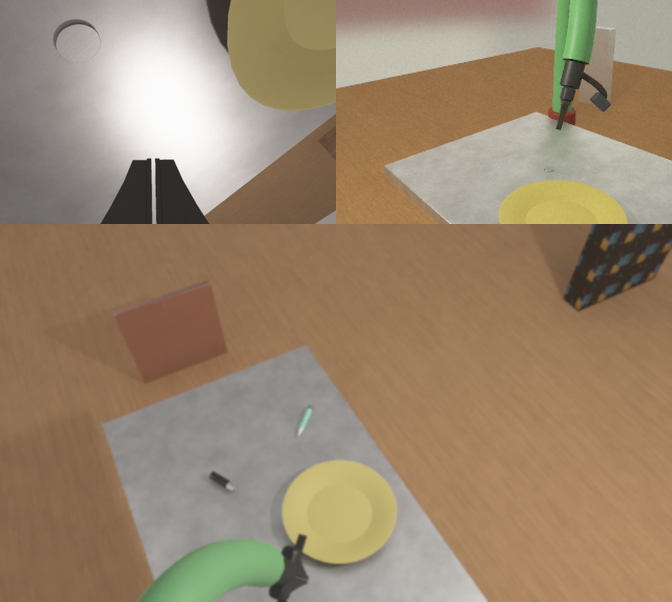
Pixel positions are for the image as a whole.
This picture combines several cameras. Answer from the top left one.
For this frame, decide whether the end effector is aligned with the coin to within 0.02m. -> No.
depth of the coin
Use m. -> 0.176m.
